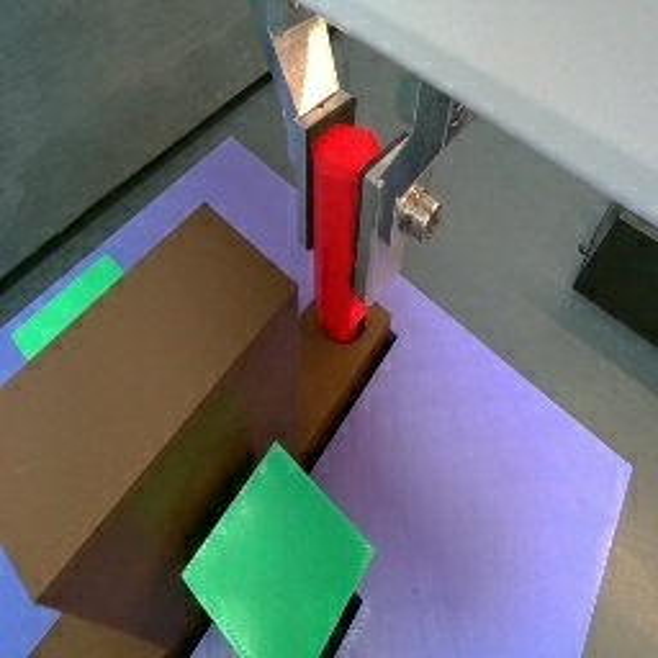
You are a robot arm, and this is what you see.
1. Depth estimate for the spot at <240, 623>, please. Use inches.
3.0in
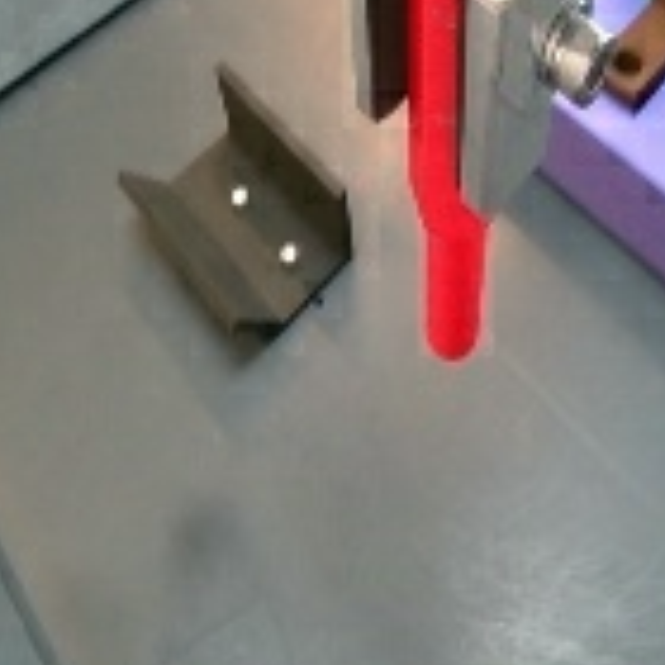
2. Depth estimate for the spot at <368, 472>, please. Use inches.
15.8in
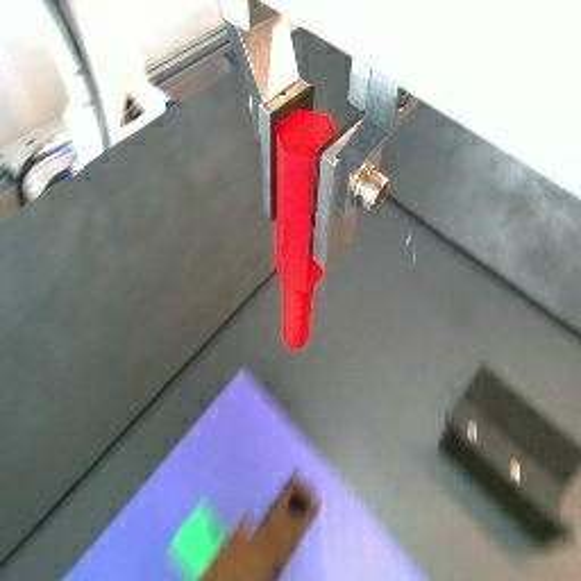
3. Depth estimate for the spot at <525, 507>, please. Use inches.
13.5in
